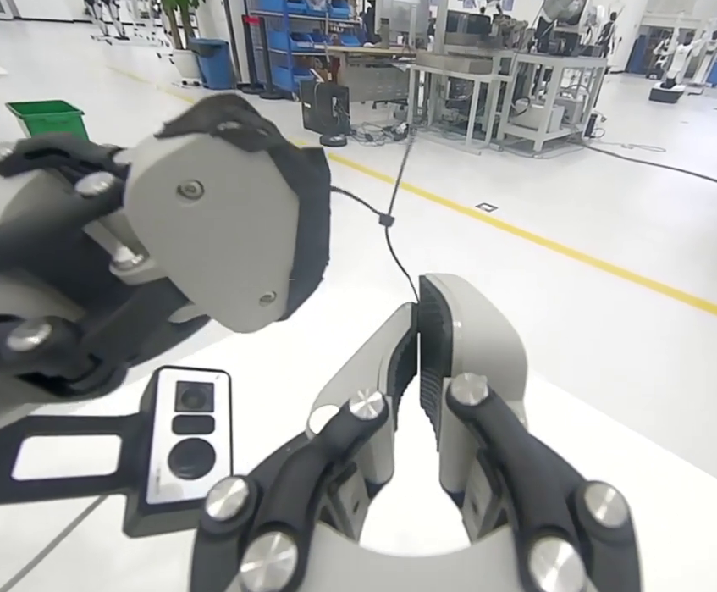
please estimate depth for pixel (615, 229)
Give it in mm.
2156 mm
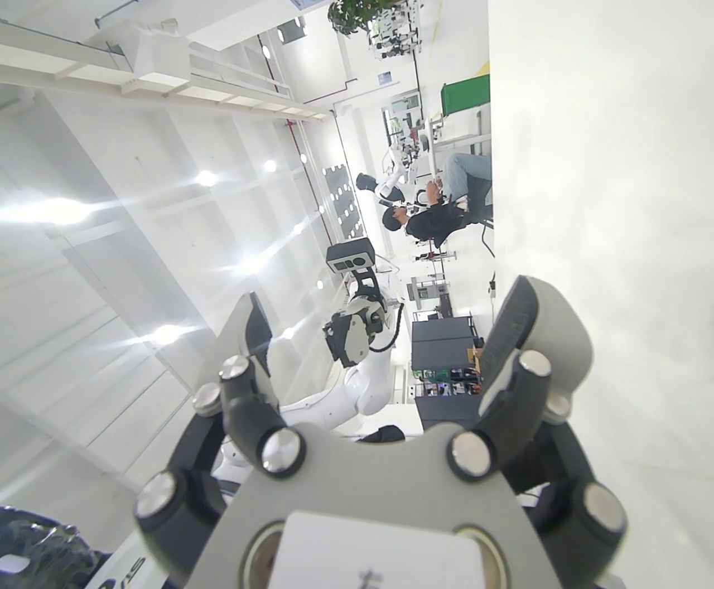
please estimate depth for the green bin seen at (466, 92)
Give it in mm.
2069 mm
